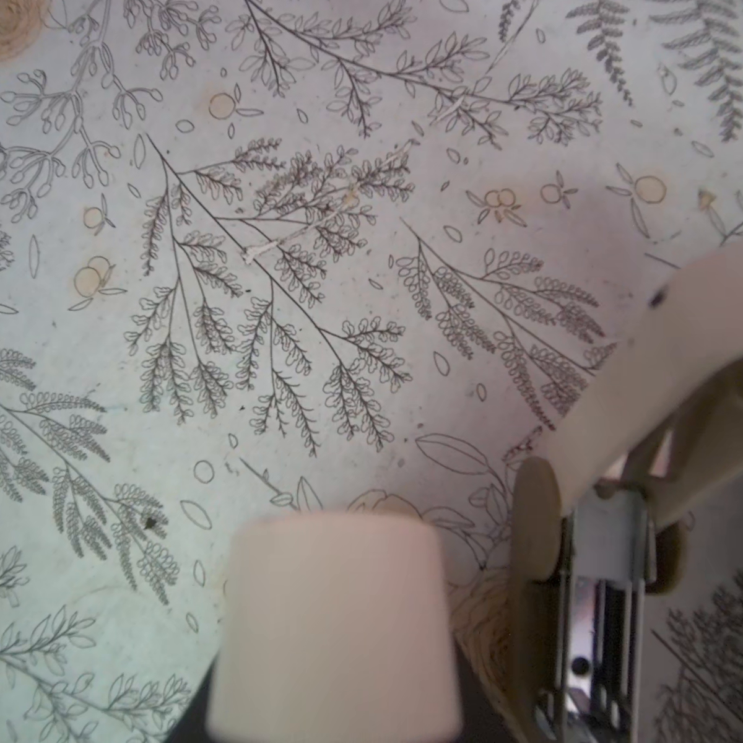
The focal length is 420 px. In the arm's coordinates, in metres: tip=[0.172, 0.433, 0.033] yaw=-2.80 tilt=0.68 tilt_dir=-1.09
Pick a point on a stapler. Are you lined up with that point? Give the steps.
Stapler: at (603, 559)
Spot straight below the gripper: (345, 573)
Offset right in the image ≈ 0.057 m
Offset up in the image ≈ 0.009 m
Image right, in the arm's axes = (cos(yaw), sin(yaw)) = (cos(-2.80), sin(-2.80)) = (-0.942, -0.335)
Image up, in the arm's axes = (-sin(yaw), cos(yaw)) = (0.335, -0.942)
Move = offset right × image right + offset up × image up = 0.057 × (-0.942, -0.335) + 0.009 × (0.335, -0.942) = (-0.051, -0.028) m
Target = tip + move = (0.172, 0.433) + (-0.051, -0.028) = (0.121, 0.405) m
Length of the move = √((-0.051)² + (-0.028)²) = 0.058 m
Lined up (within 0.02 m)? 0.058 ≥ 0.02, so no
